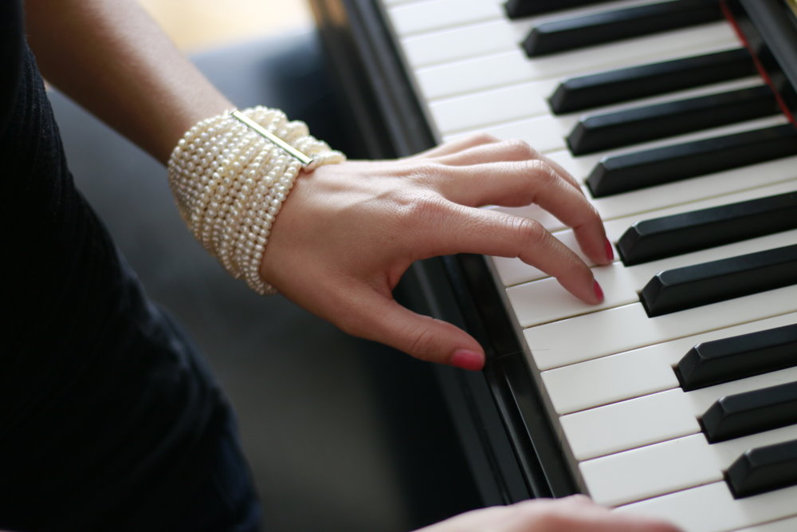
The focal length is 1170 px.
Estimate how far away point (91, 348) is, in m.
0.502
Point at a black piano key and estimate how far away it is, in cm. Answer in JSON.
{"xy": [670, 119], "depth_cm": 50.2}
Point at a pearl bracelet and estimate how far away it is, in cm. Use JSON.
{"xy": [241, 182], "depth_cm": 48.0}
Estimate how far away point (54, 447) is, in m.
0.506
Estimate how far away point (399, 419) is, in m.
0.573
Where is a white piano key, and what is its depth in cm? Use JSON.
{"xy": [566, 60], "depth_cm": 52.7}
